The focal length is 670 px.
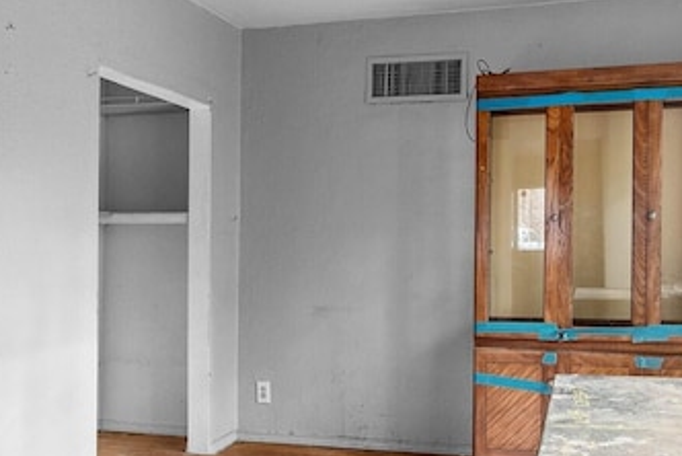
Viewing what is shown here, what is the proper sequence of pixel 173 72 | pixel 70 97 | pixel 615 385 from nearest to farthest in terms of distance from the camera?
pixel 615 385 < pixel 70 97 < pixel 173 72

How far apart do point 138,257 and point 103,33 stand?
5.76 ft

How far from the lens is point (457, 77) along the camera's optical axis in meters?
3.79

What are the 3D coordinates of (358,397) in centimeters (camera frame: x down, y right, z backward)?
(100, 11, -397)

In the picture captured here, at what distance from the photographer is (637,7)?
3.44 m

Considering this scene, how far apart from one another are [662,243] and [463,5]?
169 centimetres

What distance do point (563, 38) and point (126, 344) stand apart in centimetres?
328

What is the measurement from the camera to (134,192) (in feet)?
15.1

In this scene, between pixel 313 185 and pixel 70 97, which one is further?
pixel 313 185

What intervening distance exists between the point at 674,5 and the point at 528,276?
1624 millimetres

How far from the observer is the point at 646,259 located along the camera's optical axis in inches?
119

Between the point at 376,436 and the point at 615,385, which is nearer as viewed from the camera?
the point at 615,385

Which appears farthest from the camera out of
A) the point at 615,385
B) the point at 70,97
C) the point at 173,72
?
the point at 173,72

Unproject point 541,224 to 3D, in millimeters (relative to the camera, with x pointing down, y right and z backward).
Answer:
(-16, 1003, -3265)

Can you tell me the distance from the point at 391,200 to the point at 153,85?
4.55 feet

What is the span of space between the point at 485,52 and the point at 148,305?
2631mm

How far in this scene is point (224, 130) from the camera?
413 cm

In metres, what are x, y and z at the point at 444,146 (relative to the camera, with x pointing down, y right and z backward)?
(-0.46, 0.60, -3.81)

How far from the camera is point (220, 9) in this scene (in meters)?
3.97

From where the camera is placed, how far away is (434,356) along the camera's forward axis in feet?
12.5

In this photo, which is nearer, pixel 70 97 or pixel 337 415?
pixel 70 97

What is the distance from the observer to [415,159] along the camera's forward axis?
3.87 meters

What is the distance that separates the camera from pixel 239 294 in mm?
4256
